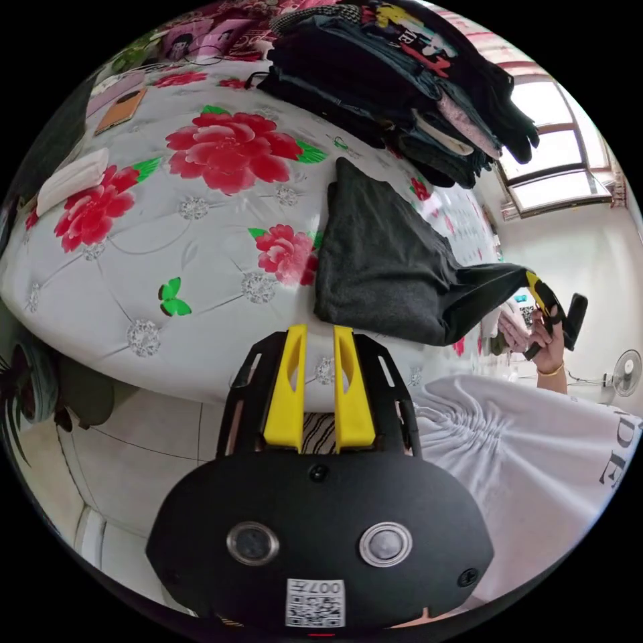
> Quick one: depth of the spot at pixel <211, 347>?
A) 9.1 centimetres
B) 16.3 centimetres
B
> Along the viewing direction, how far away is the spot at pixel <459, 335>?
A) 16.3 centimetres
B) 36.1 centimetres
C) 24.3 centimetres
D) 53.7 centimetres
B
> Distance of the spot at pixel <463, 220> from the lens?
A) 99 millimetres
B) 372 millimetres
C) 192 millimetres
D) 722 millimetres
D
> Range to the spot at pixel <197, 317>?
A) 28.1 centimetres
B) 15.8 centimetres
B
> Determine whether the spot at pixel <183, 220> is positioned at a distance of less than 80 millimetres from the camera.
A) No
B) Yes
A
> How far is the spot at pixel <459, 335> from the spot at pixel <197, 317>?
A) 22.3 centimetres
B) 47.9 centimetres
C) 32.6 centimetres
B
